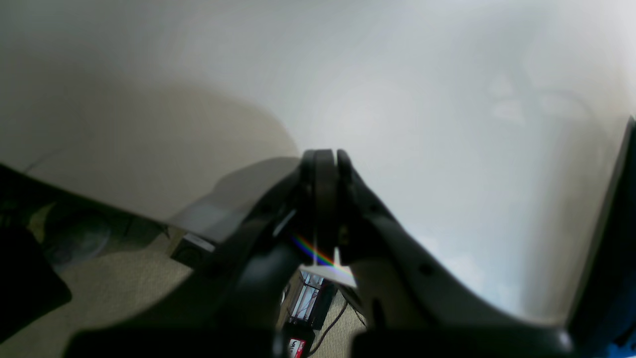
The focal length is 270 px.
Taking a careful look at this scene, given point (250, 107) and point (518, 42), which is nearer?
point (250, 107)

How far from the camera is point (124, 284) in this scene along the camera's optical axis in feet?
2.341

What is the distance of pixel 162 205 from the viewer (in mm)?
111

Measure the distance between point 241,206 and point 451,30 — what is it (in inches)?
5.99

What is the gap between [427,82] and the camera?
15.2cm

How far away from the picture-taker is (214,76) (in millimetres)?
118

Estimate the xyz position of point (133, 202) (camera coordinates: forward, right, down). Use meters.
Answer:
(0.108, -0.076, 0.008)

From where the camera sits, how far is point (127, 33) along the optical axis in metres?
0.108

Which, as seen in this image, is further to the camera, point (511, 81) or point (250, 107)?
point (511, 81)

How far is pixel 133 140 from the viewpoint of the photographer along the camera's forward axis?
10.9 centimetres

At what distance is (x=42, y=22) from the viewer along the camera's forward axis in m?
0.099

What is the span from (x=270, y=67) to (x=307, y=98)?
0.072 feet

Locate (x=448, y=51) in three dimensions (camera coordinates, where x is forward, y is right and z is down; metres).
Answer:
(0.155, 0.072, -0.075)

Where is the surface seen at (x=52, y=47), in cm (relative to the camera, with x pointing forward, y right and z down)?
(10.0, -10.3, -5.1)

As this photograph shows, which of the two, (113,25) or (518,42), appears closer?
(113,25)

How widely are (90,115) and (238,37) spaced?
0.223ft

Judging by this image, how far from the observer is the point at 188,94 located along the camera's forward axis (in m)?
0.115

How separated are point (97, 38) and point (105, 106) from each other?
0.088 ft

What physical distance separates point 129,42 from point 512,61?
20.9 centimetres

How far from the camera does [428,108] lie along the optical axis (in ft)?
0.501

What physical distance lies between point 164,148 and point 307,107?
66 millimetres
